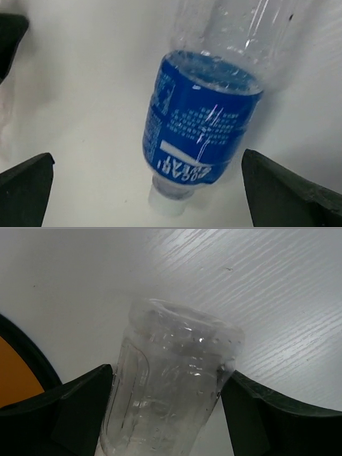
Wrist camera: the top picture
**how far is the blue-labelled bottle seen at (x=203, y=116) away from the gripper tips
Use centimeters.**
4.7 centimeters.

